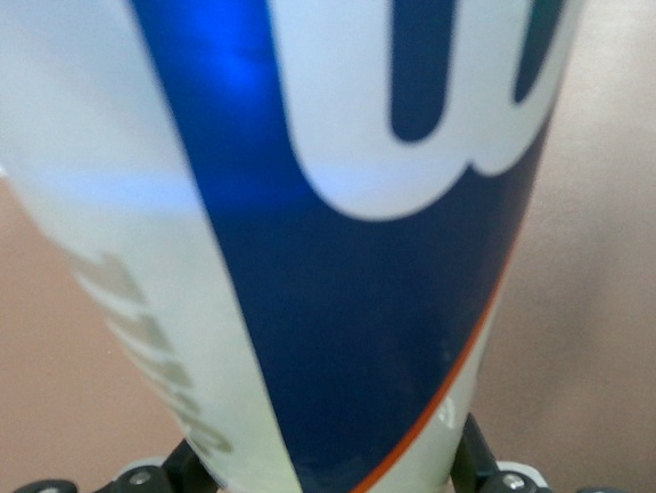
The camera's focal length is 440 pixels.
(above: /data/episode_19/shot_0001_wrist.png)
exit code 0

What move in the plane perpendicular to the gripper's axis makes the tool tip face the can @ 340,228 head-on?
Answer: 7 millimetres right, 78 millimetres up
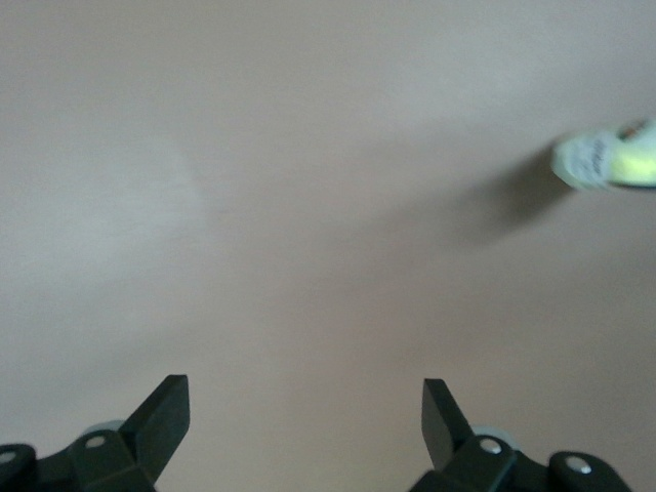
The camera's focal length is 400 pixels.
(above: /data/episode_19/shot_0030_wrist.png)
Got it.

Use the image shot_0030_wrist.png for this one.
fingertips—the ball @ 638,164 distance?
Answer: 441 millimetres
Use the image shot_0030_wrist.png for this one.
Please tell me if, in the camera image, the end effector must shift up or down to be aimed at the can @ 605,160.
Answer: up
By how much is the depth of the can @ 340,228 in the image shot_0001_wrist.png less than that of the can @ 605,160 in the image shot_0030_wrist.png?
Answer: 376 millimetres
